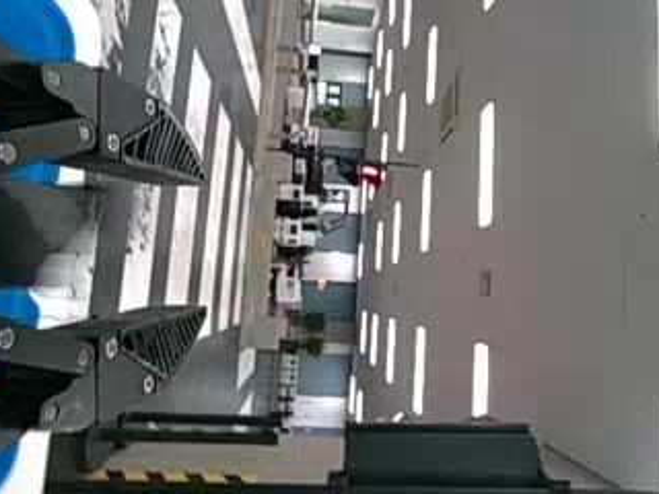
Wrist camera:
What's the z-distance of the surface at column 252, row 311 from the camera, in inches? 235 inches
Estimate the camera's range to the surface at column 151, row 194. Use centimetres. 257 centimetres
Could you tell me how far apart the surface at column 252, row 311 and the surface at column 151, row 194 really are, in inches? 141 inches
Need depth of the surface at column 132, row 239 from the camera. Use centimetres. 237 centimetres
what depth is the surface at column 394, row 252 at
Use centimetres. 770 centimetres
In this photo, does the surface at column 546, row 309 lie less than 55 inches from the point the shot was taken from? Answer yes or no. No
